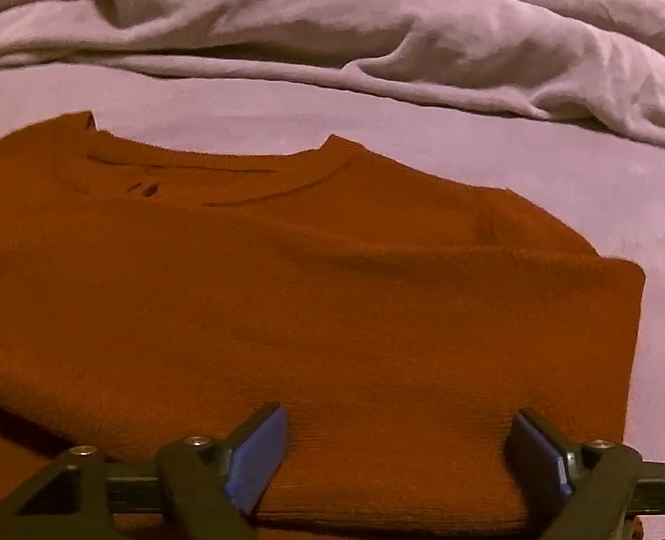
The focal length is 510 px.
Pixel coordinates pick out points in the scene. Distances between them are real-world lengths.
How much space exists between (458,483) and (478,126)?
0.361m

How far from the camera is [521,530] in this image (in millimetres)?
103

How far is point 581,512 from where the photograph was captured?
6.4 cm

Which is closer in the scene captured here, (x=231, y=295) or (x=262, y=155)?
(x=231, y=295)

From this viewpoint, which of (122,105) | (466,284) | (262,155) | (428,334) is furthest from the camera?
(122,105)

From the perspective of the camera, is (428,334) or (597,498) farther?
(428,334)

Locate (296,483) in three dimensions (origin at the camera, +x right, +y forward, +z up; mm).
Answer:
(-10, 119, -52)

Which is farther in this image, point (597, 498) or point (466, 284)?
point (466, 284)

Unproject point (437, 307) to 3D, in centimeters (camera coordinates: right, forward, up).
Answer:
(3.9, 19.1, -1.4)

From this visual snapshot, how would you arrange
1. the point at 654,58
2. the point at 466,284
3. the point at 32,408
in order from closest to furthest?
the point at 32,408 < the point at 466,284 < the point at 654,58

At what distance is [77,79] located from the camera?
1.506 ft

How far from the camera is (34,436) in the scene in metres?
0.134

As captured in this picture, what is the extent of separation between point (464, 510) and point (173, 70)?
49.7 centimetres

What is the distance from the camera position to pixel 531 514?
0.104 m

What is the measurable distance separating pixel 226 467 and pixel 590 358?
5.41 inches

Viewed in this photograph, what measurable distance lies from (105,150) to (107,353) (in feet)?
0.629

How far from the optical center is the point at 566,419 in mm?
143

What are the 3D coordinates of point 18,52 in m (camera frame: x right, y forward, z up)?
(-0.403, 0.519, 0.274)

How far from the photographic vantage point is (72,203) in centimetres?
22.4

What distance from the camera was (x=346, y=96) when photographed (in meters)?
0.433

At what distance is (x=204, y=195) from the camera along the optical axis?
259mm

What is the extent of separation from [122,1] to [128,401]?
1.748ft

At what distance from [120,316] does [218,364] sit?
0.139 feet
